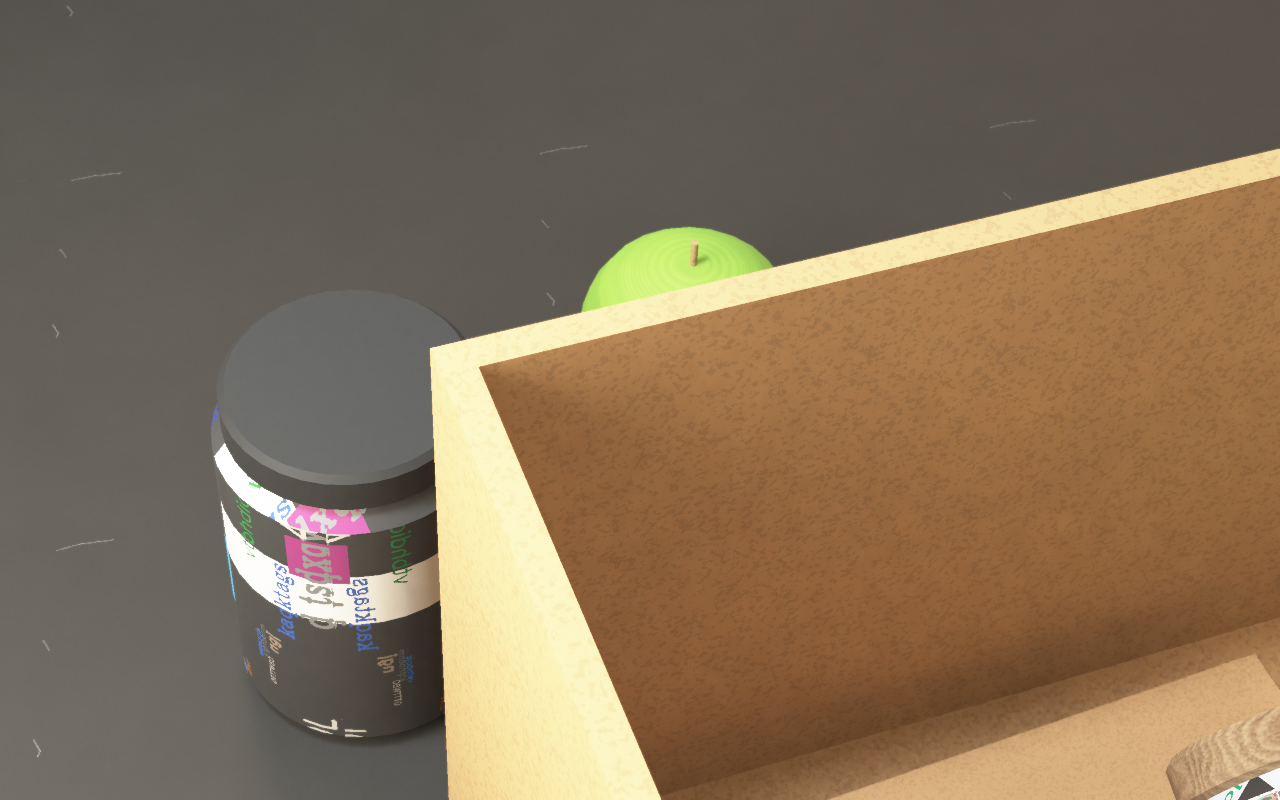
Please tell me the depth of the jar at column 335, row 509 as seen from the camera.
It's 69.6 cm away.

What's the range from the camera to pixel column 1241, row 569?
Close to 79.0 cm.

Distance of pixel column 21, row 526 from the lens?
Estimated at 83.3 cm.

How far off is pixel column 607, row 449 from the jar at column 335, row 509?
The distance is about 10.2 cm.

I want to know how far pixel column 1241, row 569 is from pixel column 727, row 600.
18.9 cm or so.

